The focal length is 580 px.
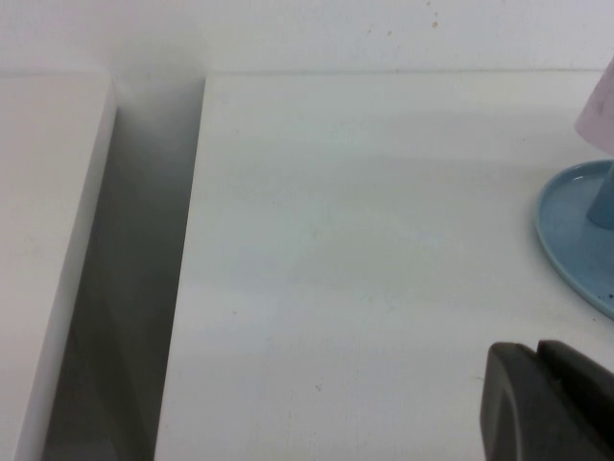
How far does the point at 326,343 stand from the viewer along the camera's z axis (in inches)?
12.43

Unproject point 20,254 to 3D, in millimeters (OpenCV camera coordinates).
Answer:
(-178, 10, 369)

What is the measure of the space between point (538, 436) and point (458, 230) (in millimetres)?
320

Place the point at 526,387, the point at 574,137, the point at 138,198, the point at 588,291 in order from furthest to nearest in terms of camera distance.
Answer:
the point at 138,198
the point at 574,137
the point at 588,291
the point at 526,387

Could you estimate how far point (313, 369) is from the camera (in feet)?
0.993

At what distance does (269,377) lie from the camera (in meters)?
0.298

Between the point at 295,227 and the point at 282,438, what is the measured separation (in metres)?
0.154

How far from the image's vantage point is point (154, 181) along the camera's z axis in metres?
0.629

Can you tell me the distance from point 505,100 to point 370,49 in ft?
0.432

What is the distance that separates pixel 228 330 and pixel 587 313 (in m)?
0.204

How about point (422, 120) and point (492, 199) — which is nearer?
point (492, 199)

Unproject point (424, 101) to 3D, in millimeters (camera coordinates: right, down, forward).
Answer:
(109, -123, 522)

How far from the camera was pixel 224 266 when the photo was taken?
0.359 metres

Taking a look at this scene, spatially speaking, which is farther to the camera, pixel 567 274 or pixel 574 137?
pixel 574 137

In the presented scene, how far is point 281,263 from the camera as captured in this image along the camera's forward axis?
0.361m

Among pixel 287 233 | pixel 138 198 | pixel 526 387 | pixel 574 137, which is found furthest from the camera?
pixel 138 198

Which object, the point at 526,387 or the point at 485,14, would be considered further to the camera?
the point at 485,14

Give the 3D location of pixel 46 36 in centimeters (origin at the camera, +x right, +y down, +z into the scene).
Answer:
(-22.9, -18.0, 52.1)

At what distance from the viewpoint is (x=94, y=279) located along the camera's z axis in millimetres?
716

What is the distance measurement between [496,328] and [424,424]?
7.7 cm

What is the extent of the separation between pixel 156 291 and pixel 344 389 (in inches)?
19.22

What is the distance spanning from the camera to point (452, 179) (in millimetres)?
433

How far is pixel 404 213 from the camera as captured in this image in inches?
15.79
